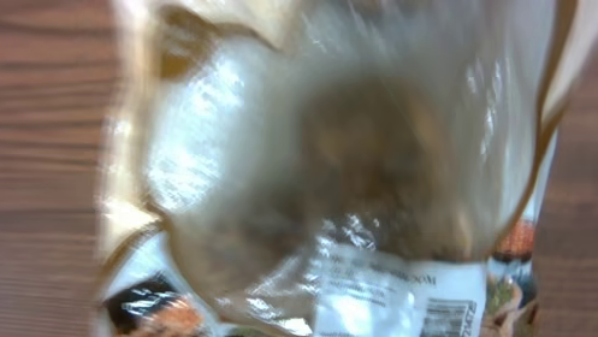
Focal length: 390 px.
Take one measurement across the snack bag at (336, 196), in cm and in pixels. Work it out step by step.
Physical size ≈ 15.7 cm
Opposite edges: (102, 177), (537, 214)
Apparent size = √((537 - 102)² + (214 - 177)²) = 437 px
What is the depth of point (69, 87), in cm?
14.3
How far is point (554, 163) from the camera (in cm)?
12.0
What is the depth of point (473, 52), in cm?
11.4
